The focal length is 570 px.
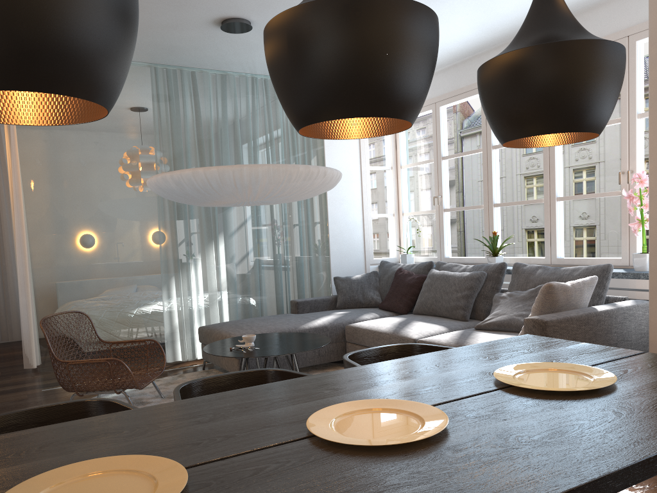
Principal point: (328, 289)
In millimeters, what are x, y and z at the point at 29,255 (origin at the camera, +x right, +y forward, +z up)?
(-2456, 4667, 280)

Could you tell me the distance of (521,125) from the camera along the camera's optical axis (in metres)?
1.60

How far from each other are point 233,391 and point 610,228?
62792mm

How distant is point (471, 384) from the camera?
1762mm

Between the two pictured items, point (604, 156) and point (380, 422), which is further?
point (604, 156)

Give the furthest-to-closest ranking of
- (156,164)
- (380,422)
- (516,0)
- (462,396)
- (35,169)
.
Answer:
(156,164)
(35,169)
(516,0)
(462,396)
(380,422)

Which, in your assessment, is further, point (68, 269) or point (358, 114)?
point (68, 269)

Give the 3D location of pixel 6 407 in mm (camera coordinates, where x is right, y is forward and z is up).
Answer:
(-2452, 4315, -898)

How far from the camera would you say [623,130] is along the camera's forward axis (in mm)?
4151

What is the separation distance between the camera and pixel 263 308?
18.8 feet

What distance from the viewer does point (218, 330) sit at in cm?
484

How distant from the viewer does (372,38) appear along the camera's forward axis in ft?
3.78

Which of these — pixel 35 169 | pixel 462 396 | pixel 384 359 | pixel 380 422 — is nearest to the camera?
pixel 380 422

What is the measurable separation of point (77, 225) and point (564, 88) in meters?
4.33

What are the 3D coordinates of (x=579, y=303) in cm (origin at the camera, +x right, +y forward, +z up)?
(151, 341, -9)

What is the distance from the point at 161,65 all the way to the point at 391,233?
39.1 metres

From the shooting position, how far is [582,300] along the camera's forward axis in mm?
3421

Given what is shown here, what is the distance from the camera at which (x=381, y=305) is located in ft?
17.8

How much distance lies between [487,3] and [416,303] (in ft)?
7.88

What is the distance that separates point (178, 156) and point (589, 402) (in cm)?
452

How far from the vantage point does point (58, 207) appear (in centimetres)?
475

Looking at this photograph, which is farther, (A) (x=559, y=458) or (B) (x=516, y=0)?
(B) (x=516, y=0)

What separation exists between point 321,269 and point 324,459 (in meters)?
4.86
